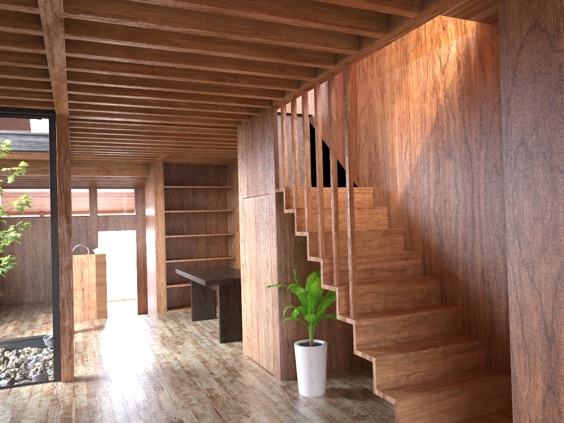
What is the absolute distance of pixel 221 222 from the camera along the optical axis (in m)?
8.17

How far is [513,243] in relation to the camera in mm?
1873

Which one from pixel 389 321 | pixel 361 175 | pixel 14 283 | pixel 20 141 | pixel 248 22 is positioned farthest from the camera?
pixel 14 283

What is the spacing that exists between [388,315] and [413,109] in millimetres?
1598

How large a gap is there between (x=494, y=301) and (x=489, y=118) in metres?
1.13

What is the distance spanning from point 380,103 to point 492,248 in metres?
1.64

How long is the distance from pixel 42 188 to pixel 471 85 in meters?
8.21

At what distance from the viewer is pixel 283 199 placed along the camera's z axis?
12.8 ft

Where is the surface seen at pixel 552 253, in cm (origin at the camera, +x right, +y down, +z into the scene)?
(92, 14, 172)

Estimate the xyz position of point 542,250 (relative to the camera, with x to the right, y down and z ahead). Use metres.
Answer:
(0.91, 0.13, 1.76)

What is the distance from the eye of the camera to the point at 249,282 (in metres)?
4.71

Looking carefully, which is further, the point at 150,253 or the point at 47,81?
the point at 150,253

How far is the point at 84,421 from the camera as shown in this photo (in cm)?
332

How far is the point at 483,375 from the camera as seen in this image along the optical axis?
2.94 m

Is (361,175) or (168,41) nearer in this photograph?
(168,41)

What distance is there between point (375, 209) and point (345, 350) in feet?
4.25

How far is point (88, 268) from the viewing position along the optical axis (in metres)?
6.98

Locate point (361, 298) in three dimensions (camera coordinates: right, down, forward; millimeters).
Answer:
(469, 550, 3200)

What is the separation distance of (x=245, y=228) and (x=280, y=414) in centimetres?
194

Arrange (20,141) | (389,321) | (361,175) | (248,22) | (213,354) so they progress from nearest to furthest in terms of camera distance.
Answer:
(248,22)
(389,321)
(361,175)
(213,354)
(20,141)

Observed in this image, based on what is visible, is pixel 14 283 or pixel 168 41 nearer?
pixel 168 41

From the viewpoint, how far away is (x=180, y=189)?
7.90 m

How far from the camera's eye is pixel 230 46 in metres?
2.82
